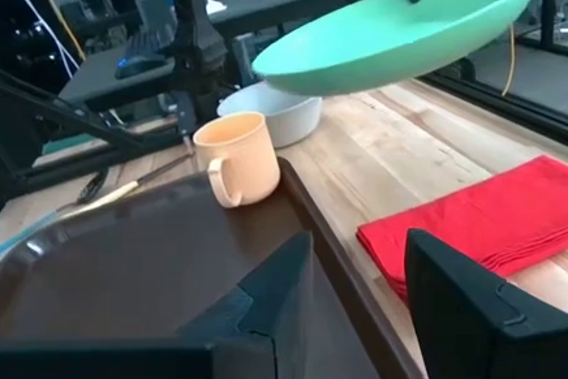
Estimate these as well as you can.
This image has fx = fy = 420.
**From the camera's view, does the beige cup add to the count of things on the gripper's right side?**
no

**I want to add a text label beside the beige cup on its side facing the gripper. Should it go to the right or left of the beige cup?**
right

